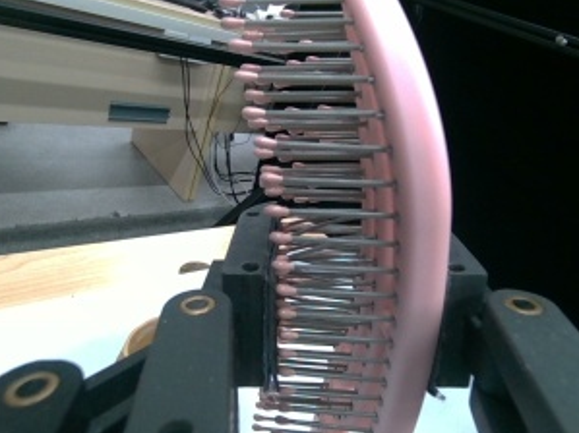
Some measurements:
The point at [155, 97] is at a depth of 1468 mm.
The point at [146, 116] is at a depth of 1493 mm.
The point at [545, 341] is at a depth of 63 mm.
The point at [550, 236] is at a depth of 1048 mm.
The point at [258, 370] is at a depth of 84 mm.
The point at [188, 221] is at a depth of 1689 mm.
